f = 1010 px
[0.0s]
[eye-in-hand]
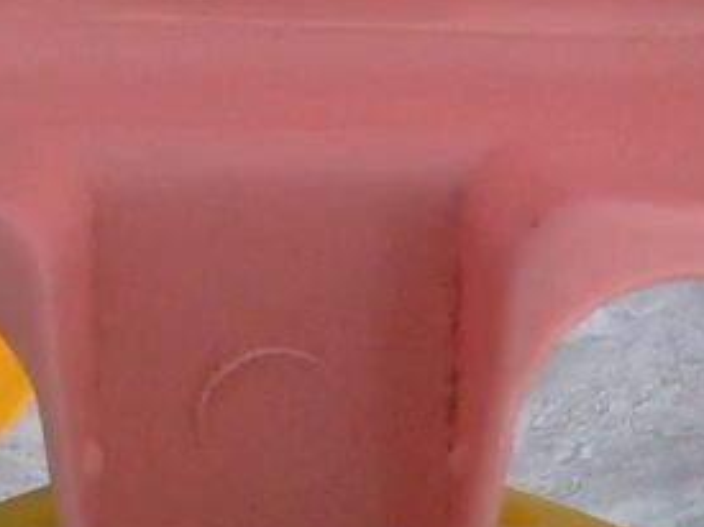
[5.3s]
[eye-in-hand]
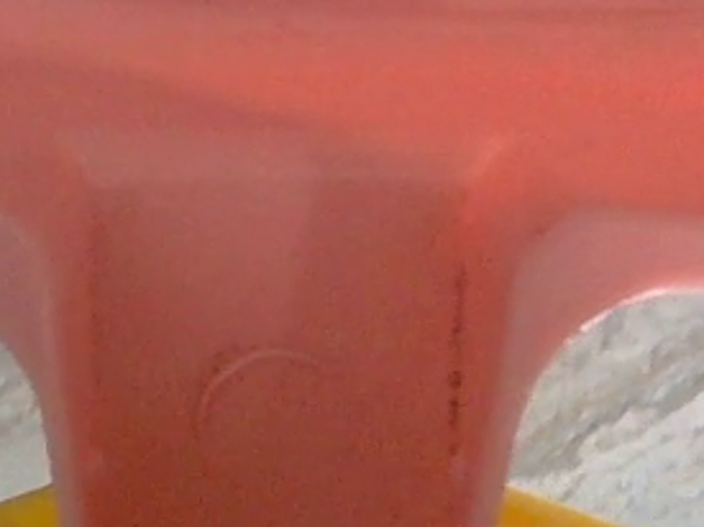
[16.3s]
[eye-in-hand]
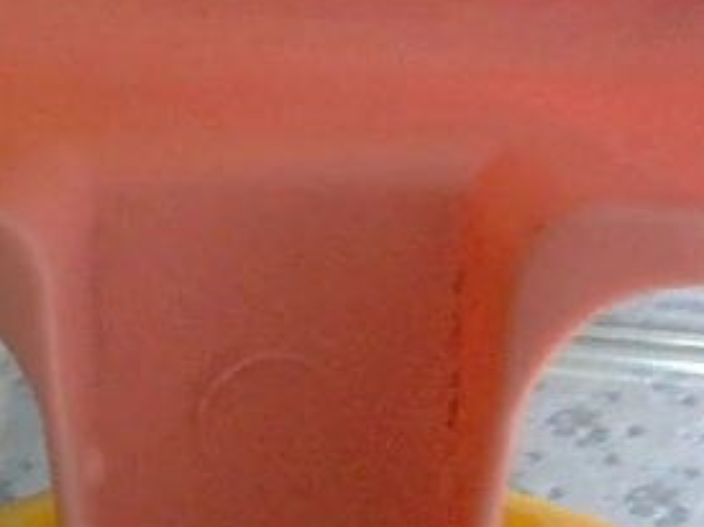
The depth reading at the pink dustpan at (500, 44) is 76 mm.
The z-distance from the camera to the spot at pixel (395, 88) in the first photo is 67 mm.
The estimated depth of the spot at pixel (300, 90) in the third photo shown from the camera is 67 mm.
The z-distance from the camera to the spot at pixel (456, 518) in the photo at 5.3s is 64 mm.
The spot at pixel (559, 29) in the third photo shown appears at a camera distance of 77 mm.
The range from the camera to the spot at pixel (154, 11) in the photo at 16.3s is 76 mm.
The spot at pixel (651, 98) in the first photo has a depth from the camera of 70 mm.
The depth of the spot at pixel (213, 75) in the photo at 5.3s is 66 mm.
